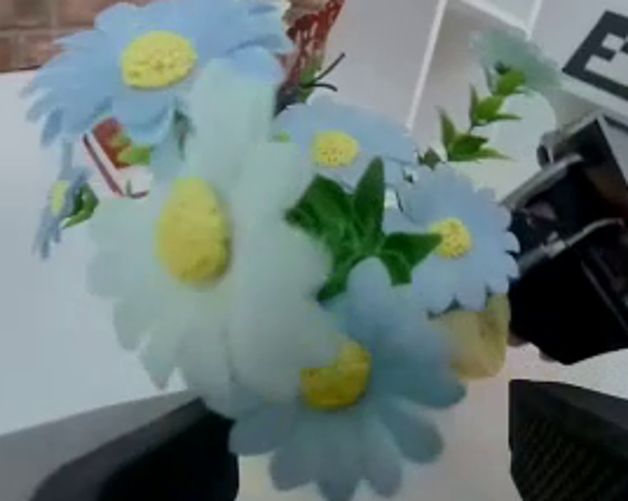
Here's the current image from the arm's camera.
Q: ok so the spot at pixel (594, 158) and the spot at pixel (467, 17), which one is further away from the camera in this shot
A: Looks like the spot at pixel (467, 17).
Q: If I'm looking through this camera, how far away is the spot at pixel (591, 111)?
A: 10.7 centimetres, roughly.
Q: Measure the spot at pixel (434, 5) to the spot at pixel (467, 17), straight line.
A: 29.1 centimetres or so.
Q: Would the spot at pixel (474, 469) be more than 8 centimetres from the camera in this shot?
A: Yes
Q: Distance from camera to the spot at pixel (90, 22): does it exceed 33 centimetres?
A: Yes
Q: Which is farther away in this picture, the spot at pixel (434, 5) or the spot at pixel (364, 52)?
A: The more distant is the spot at pixel (364, 52).
